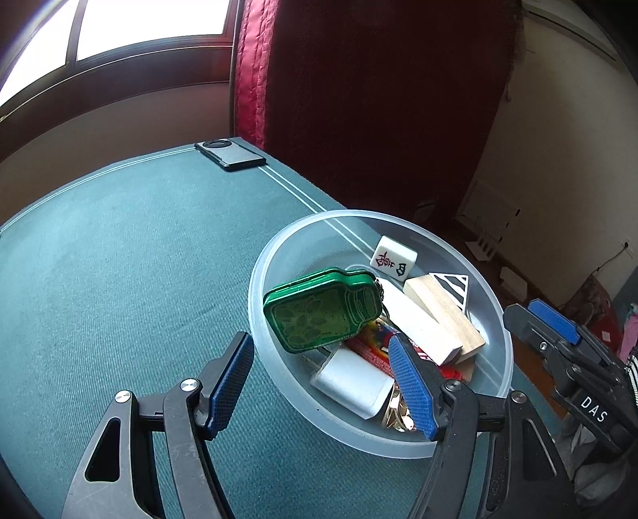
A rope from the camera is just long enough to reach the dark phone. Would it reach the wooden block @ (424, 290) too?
yes
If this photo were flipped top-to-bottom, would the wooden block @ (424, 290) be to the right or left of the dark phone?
right
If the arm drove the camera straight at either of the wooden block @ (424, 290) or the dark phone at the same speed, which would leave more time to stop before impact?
the dark phone
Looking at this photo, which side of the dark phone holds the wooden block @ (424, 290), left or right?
right
